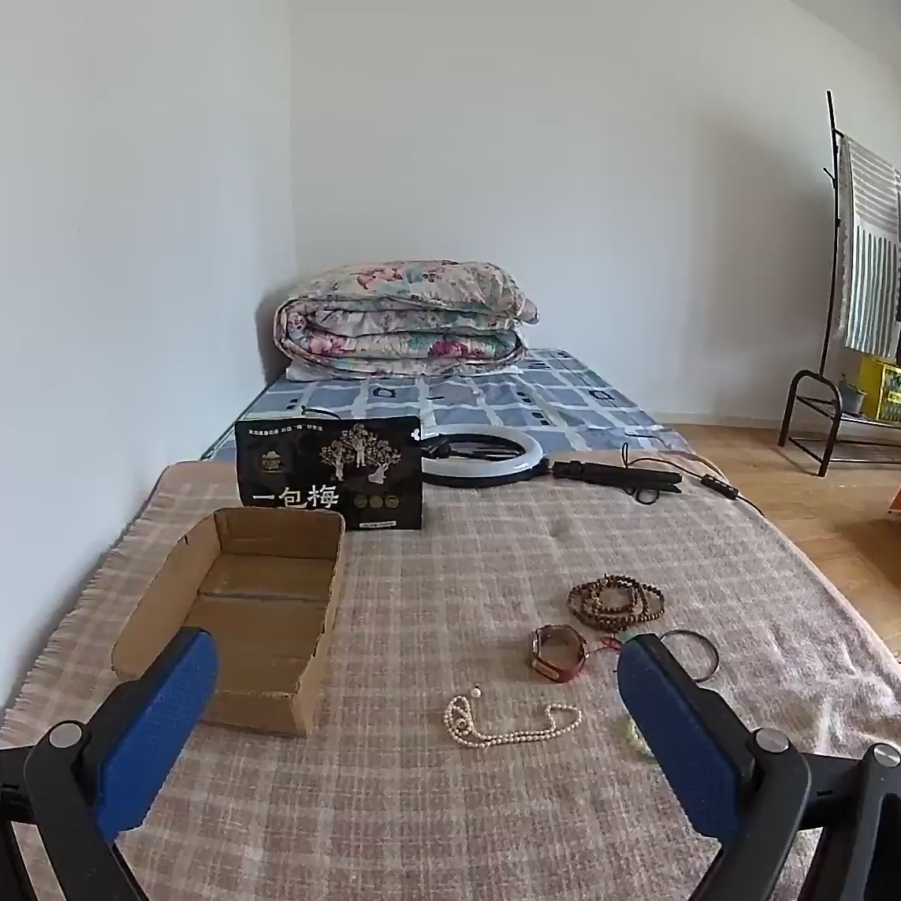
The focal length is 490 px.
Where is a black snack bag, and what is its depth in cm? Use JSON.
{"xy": [351, 466], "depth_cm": 59.8}
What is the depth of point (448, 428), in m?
0.92
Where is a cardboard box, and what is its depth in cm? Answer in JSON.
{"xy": [251, 576], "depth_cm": 52.4}
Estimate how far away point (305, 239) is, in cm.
158.5
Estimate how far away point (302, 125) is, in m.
1.37
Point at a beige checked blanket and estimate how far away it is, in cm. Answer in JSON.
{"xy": [539, 865], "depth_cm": 24.8}
